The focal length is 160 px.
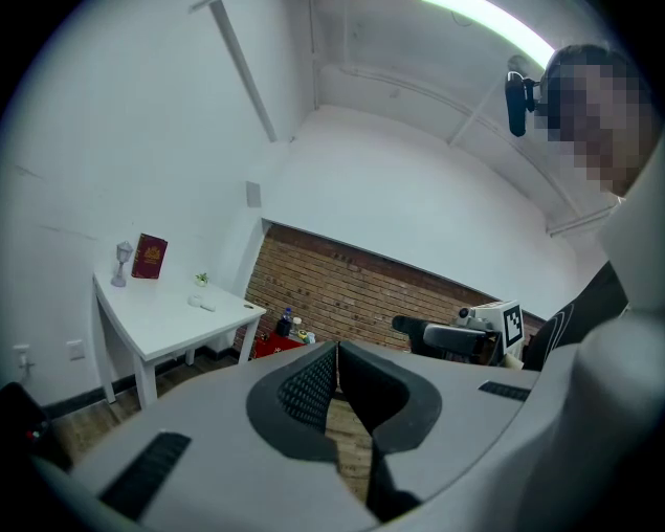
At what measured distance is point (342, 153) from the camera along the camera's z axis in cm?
136.8

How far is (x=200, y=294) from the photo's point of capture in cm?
74.9

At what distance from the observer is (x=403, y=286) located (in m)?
1.365

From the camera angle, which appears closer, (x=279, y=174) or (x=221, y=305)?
(x=221, y=305)

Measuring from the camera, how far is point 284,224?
1.336m

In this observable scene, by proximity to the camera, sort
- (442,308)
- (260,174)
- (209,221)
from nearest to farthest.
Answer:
(209,221) < (260,174) < (442,308)

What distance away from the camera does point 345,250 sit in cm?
143.0

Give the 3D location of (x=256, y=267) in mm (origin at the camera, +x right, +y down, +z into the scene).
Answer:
(-736, 16, 1437)

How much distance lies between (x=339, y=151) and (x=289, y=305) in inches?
62.05

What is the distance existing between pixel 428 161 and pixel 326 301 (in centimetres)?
179.4

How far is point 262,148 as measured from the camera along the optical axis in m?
1.141

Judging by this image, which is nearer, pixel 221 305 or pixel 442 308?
pixel 221 305

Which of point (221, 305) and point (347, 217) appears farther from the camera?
point (347, 217)

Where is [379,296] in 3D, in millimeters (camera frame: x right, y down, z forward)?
(422, 278, 1368)

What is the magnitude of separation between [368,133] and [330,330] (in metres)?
2.061

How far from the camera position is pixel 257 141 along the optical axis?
104.4cm

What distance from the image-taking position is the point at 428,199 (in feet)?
4.269

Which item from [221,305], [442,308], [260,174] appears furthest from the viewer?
[442,308]

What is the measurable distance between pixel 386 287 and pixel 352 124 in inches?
71.72

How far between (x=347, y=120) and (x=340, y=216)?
1.250 metres

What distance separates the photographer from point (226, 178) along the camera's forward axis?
36.94 inches

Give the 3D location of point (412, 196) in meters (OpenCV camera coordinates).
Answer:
(0.741, -0.650, 1.307)

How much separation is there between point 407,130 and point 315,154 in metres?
1.156
